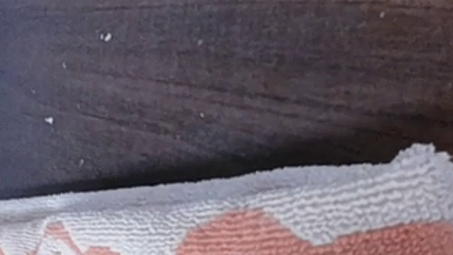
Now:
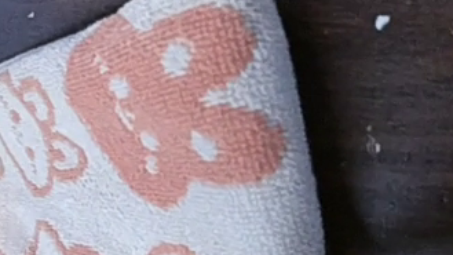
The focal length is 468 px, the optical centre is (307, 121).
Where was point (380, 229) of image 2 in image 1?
out of view
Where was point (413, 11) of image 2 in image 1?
out of view
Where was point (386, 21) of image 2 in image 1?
out of view
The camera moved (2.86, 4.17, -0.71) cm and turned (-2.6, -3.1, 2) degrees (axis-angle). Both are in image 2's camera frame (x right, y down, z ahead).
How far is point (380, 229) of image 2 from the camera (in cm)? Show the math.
Match in image 1: out of view, so can't triangulate
Estimated depth ~ 9.8 cm
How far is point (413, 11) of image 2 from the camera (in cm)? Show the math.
Match in image 1: out of view, so can't triangulate
Estimated depth ~ 9.0 cm
